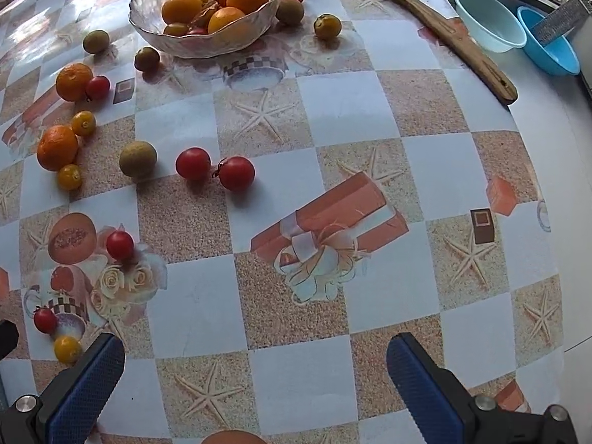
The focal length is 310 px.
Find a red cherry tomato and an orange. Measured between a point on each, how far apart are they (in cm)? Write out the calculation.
Red cherry tomato: at (192, 165), depth ≈ 19.6 cm
Orange: at (57, 148), depth ≈ 19.8 cm
Gap in the image plane ≈ 11.4 cm
Depth gap = 19.8 - 19.6 = 0.2 cm
Total distance = √(gap in the image plane² + depth gap²) = √(11.4² + 0.2²) = 11.4 cm
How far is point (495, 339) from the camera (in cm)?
16.9
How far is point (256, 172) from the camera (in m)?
0.21
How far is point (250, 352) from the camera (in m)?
0.19
